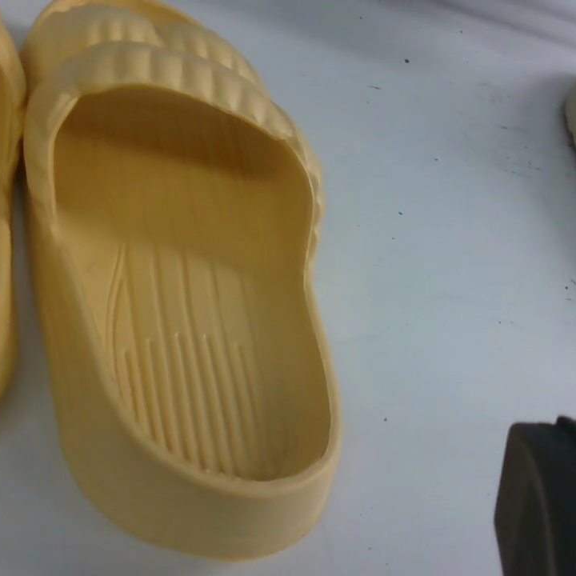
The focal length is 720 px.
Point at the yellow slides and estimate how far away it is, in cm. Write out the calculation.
Pixel: (174, 289)
Opposite edges: (35, 289), (312, 267)
Apparent span = sqrt((312 - 35)^2 + (289 - 267)^2) = 278 px
True span: about 8.9 cm
Distance = focal length * true span / apparent span = 720 * 8.9 / 278 = 23.1 cm
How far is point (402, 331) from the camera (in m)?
0.280
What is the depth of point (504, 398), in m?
0.273
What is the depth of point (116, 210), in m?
0.249
